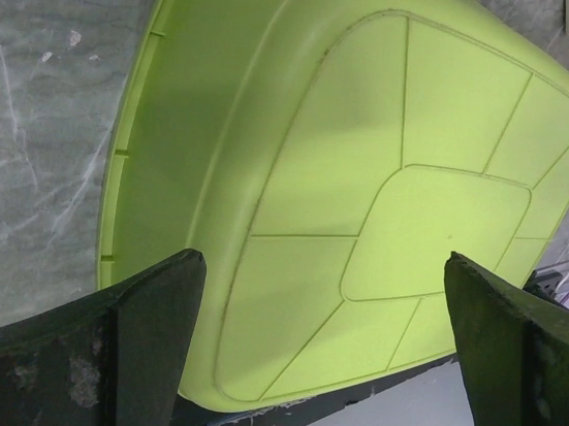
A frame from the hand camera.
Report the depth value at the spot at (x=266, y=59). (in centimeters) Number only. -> 15.9
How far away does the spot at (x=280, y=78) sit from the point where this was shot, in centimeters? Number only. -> 15.7
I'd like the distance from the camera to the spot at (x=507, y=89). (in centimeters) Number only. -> 22.6
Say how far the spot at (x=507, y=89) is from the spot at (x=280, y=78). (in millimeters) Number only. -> 141
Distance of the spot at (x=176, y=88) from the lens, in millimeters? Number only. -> 195
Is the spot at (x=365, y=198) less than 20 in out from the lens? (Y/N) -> Y.
